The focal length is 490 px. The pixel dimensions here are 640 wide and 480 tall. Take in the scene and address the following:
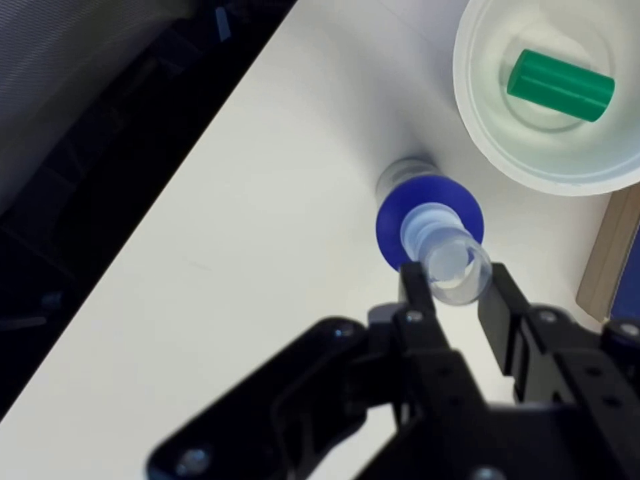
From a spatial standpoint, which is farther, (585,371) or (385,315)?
(385,315)

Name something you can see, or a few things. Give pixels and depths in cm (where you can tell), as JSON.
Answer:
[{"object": "bottle", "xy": [391, 230], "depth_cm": 23.7}, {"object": "clear cap", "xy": [459, 287]}, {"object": "white bowl", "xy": [485, 143], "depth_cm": 29.5}, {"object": "green cylinder", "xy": [561, 86], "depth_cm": 30.6}]

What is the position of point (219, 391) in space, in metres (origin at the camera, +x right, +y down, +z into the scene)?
(-0.082, 0.125, 0.414)

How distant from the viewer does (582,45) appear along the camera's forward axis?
12.73 inches

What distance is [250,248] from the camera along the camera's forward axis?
1.264ft

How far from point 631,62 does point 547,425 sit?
32.4cm

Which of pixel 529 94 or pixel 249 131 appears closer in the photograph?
pixel 529 94

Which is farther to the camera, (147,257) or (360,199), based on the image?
(147,257)

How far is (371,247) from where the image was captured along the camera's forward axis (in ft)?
1.229

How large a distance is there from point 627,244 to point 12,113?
0.562 metres

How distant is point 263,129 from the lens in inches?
14.40

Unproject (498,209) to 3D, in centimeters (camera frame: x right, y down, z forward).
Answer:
(13.4, -2.3, 35.8)

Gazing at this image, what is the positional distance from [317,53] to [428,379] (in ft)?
0.998

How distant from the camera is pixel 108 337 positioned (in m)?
0.412

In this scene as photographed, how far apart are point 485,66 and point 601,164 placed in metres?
0.102

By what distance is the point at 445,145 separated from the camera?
0.354 m

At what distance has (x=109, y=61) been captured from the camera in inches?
22.33

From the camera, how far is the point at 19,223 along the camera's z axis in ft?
4.139
